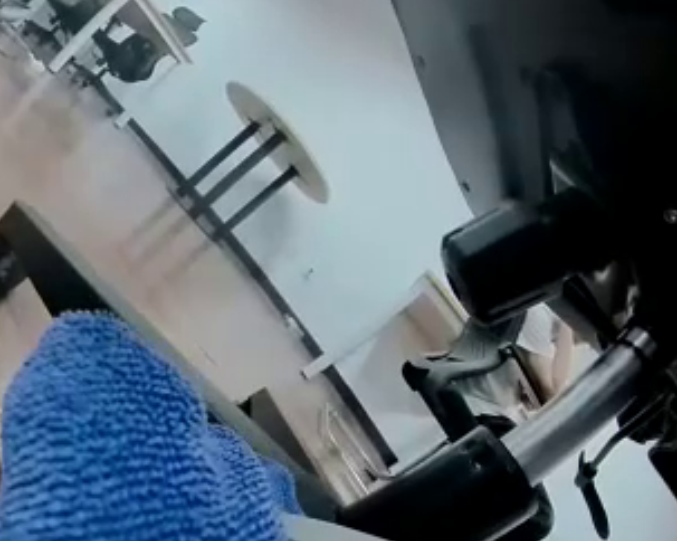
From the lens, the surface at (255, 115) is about 2171 millimetres away.
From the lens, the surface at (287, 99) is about 2838 millimetres away.
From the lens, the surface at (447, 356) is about 1279 millimetres away.
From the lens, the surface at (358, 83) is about 2973 millimetres away.
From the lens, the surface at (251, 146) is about 2528 millimetres away.
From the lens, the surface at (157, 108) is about 2596 millimetres away.
